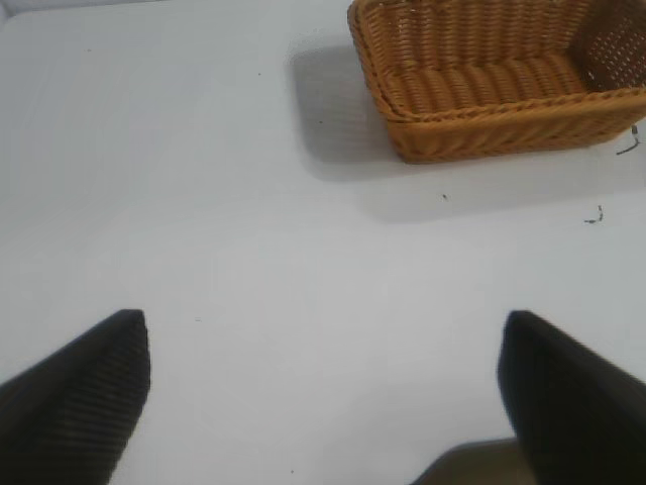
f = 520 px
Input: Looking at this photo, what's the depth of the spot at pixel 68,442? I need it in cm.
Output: ~8.9 cm.
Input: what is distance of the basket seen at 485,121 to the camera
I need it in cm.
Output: ~37.8 cm.
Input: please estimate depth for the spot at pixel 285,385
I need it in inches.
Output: ~13.3 in.
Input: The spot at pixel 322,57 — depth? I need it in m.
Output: ~0.540 m.
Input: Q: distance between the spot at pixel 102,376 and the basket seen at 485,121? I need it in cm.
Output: ~33.5 cm.
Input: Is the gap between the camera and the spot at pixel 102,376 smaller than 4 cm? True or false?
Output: False.
